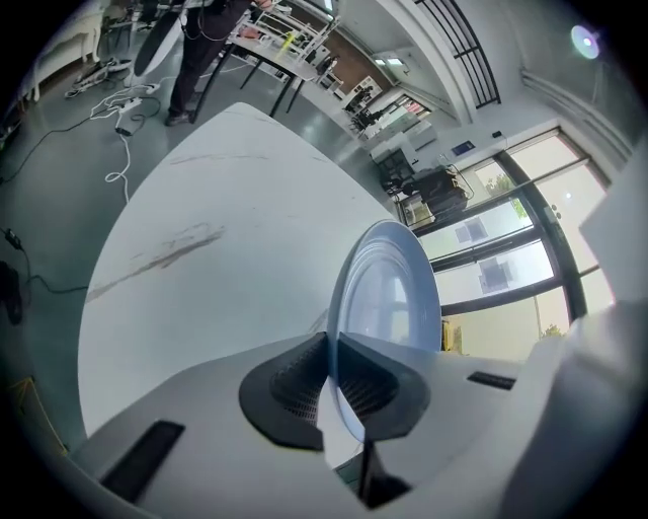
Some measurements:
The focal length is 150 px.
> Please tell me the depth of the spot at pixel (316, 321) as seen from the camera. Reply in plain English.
The z-distance from the camera to the spot at pixel (316, 321) is 22.2 centimeters.
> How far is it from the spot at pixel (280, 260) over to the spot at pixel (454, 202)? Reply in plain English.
A string stretched from the spot at pixel (280, 260) to the spot at pixel (454, 202) would measure 305.1 centimeters.
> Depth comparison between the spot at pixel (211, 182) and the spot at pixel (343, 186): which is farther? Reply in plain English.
When the spot at pixel (211, 182) and the spot at pixel (343, 186) are compared by camera distance, the farther is the spot at pixel (343, 186).
